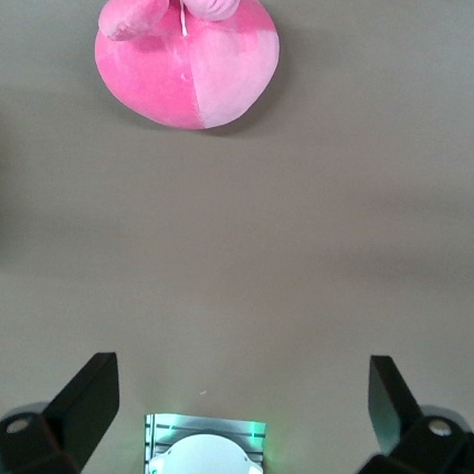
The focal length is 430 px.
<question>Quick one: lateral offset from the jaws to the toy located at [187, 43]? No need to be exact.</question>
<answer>66 mm to the left.</answer>
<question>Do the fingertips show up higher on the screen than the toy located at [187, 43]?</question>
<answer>No.</answer>
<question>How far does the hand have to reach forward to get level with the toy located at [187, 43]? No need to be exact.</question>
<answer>About 234 mm.</answer>
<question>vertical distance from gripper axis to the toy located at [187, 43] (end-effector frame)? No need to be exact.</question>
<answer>181 mm up.</answer>
